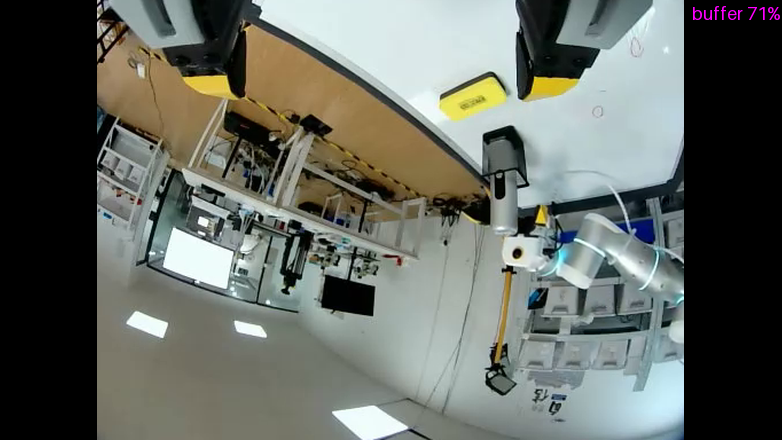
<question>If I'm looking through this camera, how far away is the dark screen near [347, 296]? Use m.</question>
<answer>Maybe 2.46 m.</answer>
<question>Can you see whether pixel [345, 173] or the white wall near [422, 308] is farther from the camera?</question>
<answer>The white wall near [422, 308].</answer>
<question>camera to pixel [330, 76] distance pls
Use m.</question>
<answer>Looks like 1.25 m.</answer>
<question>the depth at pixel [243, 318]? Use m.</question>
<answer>4.21 m or so.</answer>
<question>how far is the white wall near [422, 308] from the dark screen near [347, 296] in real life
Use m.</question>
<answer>Close to 1.09 m.</answer>
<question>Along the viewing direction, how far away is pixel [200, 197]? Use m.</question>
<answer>I'd estimate 1.43 m.</answer>
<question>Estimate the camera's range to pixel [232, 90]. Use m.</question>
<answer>0.07 m, roughly.</answer>
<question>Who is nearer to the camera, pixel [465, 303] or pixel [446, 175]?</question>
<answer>Going with pixel [446, 175].</answer>
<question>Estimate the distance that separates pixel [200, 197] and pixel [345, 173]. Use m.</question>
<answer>Around 1.55 m.</answer>
